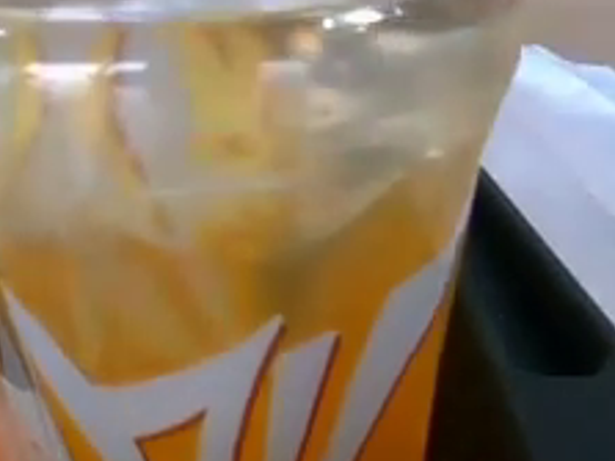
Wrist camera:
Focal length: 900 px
Input: In this picture, how far from the camera is point (613, 12)? Use a full sentence.
Output: Point (613, 12) has a depth from the camera of 38.3 cm.
Input: In this picture, how far from the camera is point (583, 122)? Use a full sentence.
Output: Point (583, 122) has a depth from the camera of 21.5 cm.
Input: In this picture, how far from the camera is point (577, 42)? Use a full sentence.
Output: Point (577, 42) has a depth from the camera of 39.0 cm.
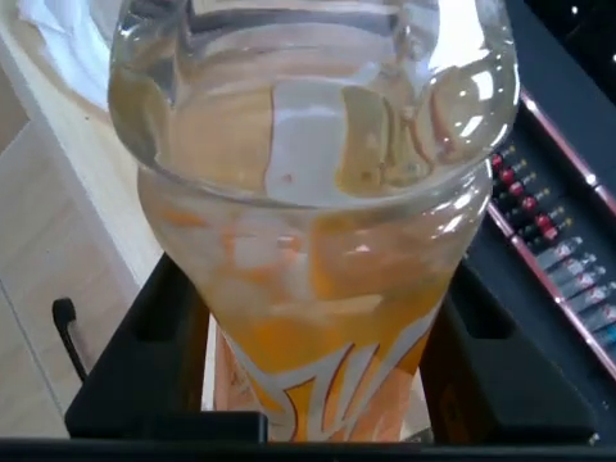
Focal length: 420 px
Input: In this picture, how far from the camera is point (55, 407)? Use a full sentence.
Output: Point (55, 407) has a depth from the camera of 37.7 cm.
Input: In this picture, how far from the camera is point (82, 64)? Use a full sentence.
Output: Point (82, 64) has a depth from the camera of 43.9 cm.
Input: In this picture, how far from the camera is point (50, 288)? Use a full sentence.
Output: Point (50, 288) has a depth from the camera of 36.6 cm.
